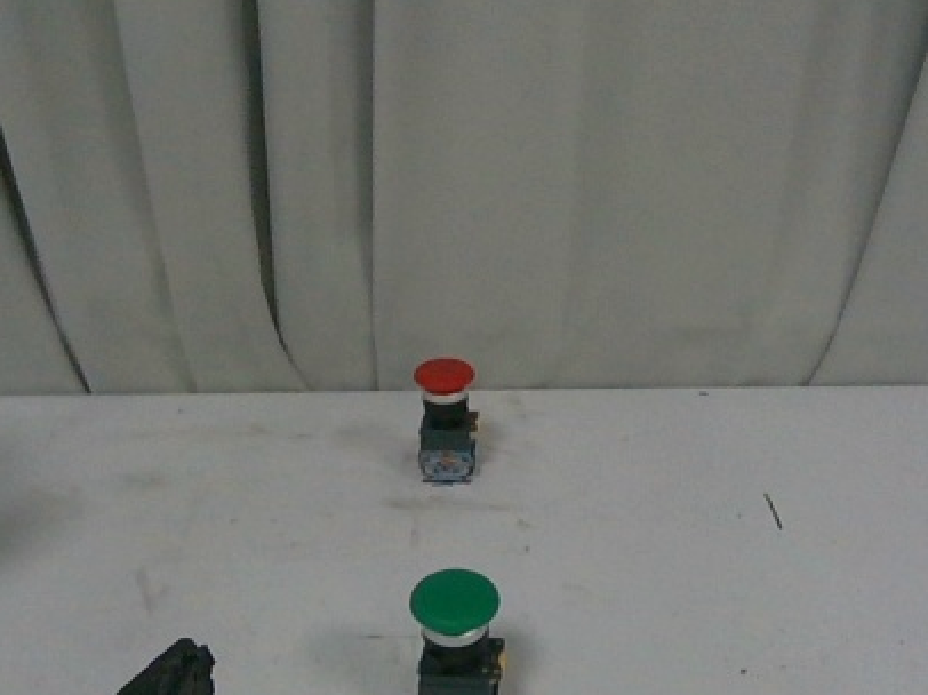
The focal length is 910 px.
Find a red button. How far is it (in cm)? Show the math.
Position in the image: (437, 376)
Edge pixels: (414, 377), (472, 377)
Span in the image = 472 − 414 = 58 px
Real span ≈ 3.5 cm
Distance from the camera = focal length × real span ÷ span in the image = 910 × 3.5 ÷ 58 = 54.9 cm
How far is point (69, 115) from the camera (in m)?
0.57
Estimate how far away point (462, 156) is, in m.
0.58
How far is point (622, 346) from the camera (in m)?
0.67
